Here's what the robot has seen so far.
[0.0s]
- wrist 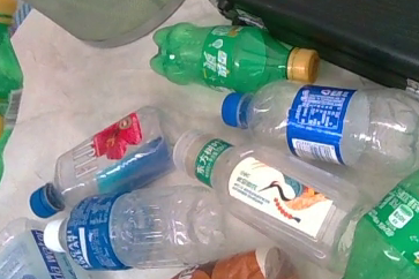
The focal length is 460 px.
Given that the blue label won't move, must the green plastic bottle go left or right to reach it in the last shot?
right
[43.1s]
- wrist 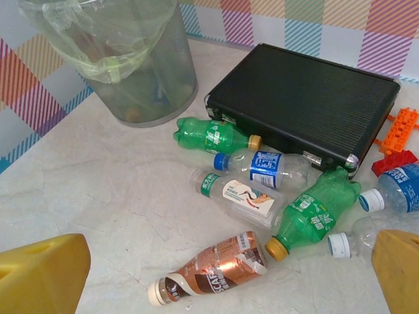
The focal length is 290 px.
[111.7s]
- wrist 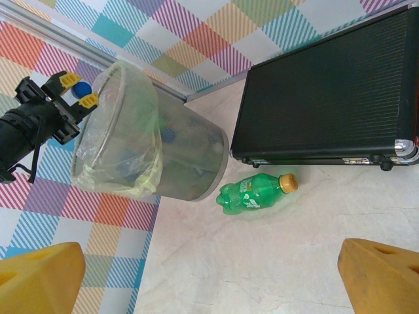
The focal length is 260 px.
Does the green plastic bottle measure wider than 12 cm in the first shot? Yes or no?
no
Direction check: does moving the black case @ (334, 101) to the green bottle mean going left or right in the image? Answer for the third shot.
left
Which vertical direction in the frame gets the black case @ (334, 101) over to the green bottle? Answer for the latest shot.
down
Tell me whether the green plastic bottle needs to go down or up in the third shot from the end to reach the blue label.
down
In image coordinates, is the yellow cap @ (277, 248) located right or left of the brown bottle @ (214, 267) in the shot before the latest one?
right
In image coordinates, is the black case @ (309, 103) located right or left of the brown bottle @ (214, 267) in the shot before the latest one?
right
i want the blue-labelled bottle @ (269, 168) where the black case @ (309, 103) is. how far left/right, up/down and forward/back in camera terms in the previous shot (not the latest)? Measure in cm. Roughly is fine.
8 cm to the right, 11 cm up, 6 cm forward
